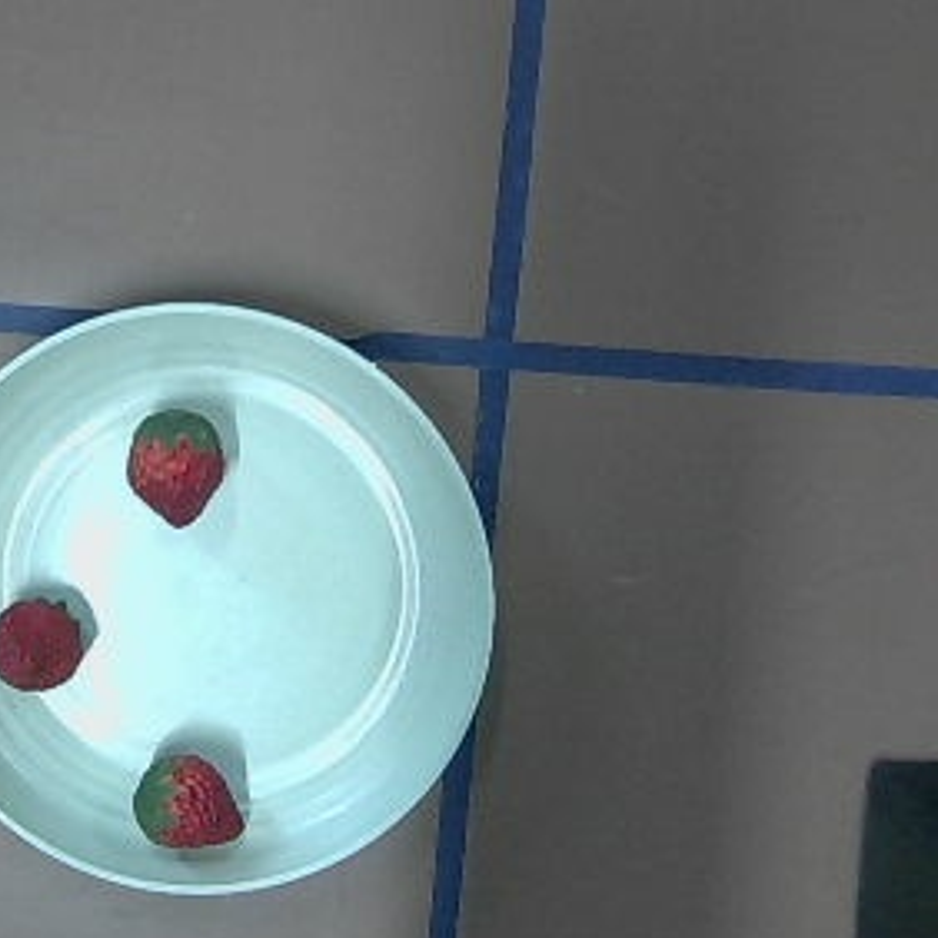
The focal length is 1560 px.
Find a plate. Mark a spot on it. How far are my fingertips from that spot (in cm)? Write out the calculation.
Where the fingertips would meet: at (391, 794), depth ~ 15.9 cm
Plate: at (294, 636), depth ~ 52.6 cm
Forward = object depth - fingertip depth = 52.6 - 15.9 = 36.7 cm
Right of the fingertips ~ -0.6 cm
Down from the fingertips ~ 3.6 cm
Straight-line distance = sqrt(forward**2 + right**2 + down**2) = sqrt(36.7**2 + (-0.6)**2 + 3.6**2) = 36.9 cm
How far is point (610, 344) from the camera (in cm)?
51.2
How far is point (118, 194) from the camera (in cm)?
51.2
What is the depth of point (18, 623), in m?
0.504
